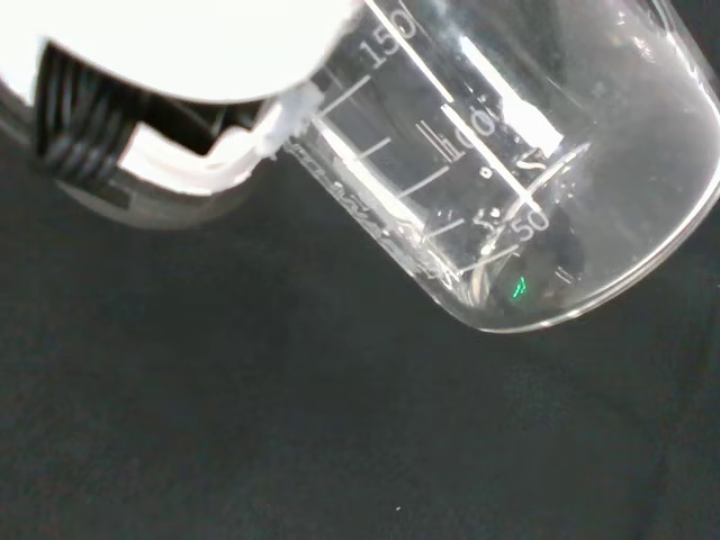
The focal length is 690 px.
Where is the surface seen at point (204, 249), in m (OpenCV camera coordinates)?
(-0.056, -0.008, 0.243)

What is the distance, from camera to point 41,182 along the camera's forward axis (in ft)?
0.755

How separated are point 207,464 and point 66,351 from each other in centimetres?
6.0

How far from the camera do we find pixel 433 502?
258 mm

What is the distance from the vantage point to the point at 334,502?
248mm

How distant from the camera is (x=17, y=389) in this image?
0.223 metres

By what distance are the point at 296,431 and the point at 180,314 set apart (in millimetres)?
59

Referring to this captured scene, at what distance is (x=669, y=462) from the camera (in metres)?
0.289

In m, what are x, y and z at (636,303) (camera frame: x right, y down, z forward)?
(0.115, 0.014, 0.292)

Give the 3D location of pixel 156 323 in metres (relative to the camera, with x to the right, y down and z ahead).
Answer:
(-0.071, 0.018, 0.237)

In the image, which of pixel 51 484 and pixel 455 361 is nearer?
pixel 51 484

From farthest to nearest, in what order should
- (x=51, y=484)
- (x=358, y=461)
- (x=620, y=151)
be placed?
(x=358, y=461) > (x=51, y=484) > (x=620, y=151)

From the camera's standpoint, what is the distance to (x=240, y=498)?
0.783 ft

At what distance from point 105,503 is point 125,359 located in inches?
1.84

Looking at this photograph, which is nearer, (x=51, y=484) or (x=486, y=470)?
(x=51, y=484)

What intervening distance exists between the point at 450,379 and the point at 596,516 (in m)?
0.083

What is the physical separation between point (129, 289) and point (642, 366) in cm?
20.7

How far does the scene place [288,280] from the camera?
251mm

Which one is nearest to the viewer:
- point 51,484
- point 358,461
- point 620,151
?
point 620,151

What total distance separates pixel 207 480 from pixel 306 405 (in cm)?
4.2

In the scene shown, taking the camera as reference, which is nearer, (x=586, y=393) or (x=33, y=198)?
(x=33, y=198)

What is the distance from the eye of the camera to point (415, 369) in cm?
26.2

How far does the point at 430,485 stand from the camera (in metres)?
0.259
